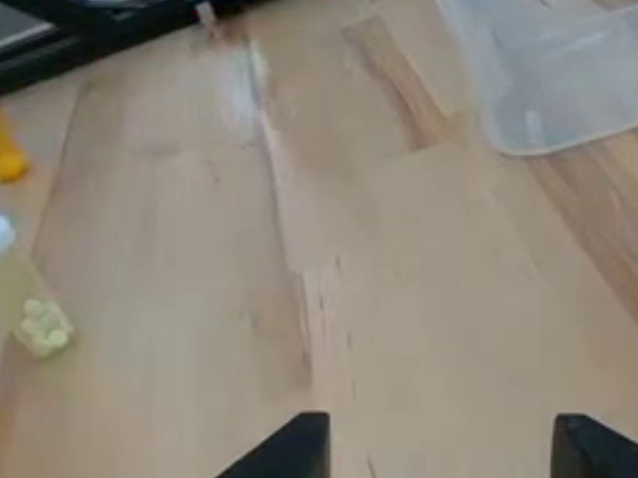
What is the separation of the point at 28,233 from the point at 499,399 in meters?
0.317

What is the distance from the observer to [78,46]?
70.0 cm

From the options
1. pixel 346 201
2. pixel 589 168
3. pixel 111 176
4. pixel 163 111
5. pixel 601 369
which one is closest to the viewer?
pixel 601 369

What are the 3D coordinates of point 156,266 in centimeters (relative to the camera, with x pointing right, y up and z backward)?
(-7.7, -1.4, -39.6)

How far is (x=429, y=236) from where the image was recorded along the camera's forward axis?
33.9 cm

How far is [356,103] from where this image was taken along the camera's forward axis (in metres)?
0.469

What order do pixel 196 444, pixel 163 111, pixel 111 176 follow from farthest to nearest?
pixel 163 111 > pixel 111 176 > pixel 196 444

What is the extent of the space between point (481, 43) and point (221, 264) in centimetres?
15.1

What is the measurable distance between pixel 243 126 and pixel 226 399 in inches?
9.19

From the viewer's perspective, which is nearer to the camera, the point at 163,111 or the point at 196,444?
the point at 196,444

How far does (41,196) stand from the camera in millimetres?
511

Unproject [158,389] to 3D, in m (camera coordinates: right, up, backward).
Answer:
(-0.062, -0.059, -0.317)

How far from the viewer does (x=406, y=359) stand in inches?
11.18

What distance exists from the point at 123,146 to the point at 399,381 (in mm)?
320

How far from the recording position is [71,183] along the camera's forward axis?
51.5 cm

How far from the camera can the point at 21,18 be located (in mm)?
765

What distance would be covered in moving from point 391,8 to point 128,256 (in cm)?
27.7

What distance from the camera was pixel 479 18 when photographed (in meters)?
0.327

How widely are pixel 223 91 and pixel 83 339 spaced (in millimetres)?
242

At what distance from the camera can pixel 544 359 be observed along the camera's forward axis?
0.261 metres

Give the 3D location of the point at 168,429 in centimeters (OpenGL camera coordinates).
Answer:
(-5.5, -7.0, -29.7)

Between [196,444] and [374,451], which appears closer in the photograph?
[374,451]
